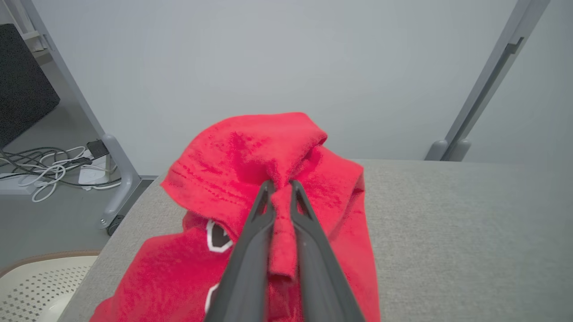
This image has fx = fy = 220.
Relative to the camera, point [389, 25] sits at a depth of 40.8cm.
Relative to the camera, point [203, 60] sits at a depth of 46.3cm.
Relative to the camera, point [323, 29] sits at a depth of 41.8cm.
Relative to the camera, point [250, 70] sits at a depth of 47.5cm.
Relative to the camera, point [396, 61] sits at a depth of 44.9cm.
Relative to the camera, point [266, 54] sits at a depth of 45.2cm.
